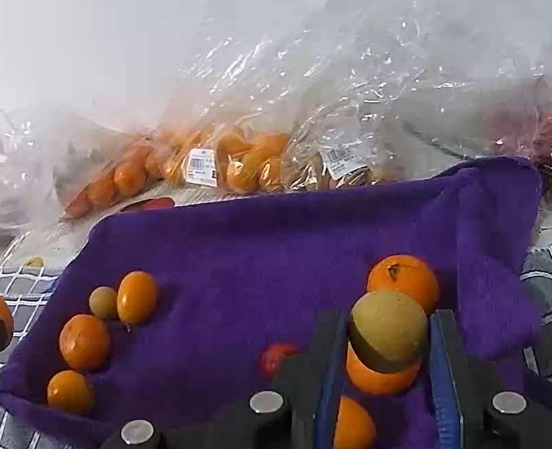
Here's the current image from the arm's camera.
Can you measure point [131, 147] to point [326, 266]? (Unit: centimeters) 32.7 centimeters
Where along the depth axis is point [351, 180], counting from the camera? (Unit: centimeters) 36.0 centimeters
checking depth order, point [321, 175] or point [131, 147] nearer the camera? point [321, 175]
